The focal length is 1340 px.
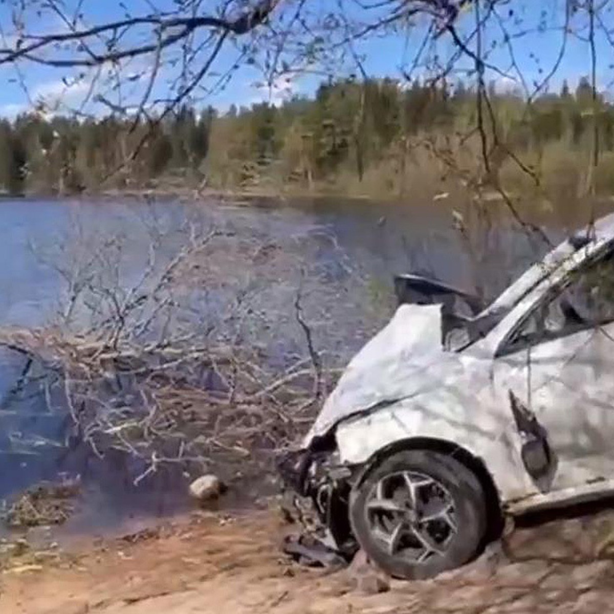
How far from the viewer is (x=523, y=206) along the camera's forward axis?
20.5ft

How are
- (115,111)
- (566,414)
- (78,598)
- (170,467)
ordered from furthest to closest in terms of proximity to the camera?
(170,467) → (78,598) → (566,414) → (115,111)

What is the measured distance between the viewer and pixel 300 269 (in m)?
14.1

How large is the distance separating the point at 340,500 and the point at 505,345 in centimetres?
130

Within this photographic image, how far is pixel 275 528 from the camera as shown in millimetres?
9703

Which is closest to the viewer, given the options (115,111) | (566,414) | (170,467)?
(115,111)

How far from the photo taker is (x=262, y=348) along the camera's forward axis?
13922 mm

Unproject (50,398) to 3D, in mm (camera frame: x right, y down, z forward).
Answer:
(-2936, 1051, 15281)

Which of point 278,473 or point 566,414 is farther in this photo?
point 278,473

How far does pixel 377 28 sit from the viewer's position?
5539mm

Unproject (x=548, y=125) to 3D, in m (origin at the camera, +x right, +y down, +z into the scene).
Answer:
(1.08, -0.81, 5.95)

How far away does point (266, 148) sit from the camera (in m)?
11.2

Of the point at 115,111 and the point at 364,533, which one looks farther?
the point at 364,533

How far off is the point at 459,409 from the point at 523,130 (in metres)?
1.90

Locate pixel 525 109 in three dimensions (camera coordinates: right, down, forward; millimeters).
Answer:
(908, -820, 5555)

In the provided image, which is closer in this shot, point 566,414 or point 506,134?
point 506,134

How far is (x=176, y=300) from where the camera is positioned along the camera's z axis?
1509 centimetres

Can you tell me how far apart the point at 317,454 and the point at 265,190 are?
19.0ft

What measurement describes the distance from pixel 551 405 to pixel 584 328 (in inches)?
17.2

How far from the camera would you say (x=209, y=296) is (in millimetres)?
14586

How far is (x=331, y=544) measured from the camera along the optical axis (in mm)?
7762

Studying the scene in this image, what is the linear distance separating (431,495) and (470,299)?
1.79 meters

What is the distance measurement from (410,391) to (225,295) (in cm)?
736
